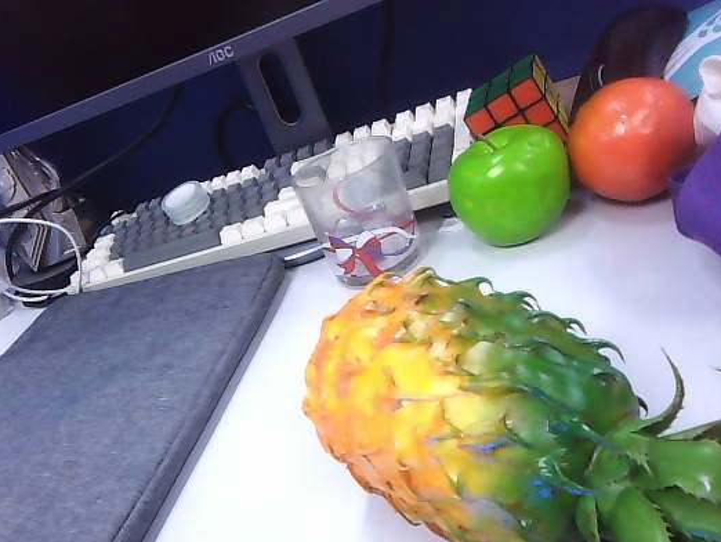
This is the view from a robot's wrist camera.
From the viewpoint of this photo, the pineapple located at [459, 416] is 20.5 cm away.
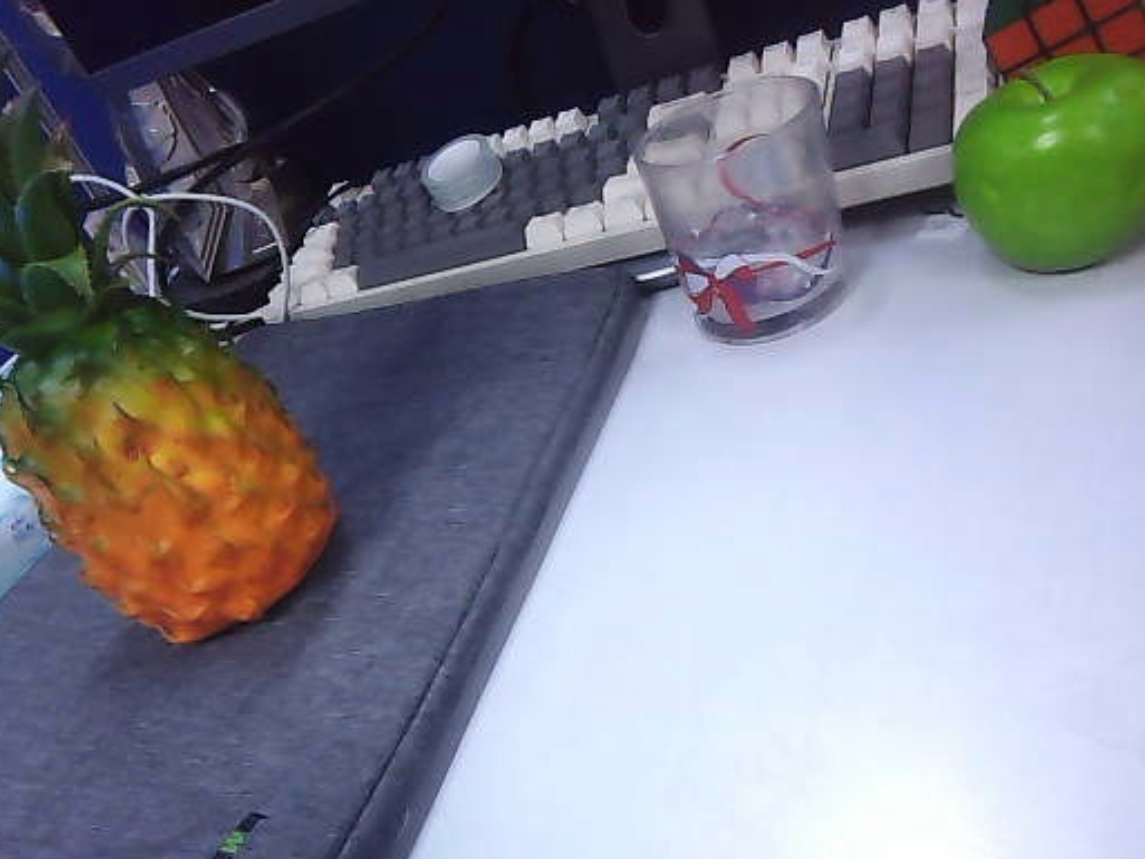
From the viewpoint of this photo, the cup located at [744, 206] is 41.7 cm away.
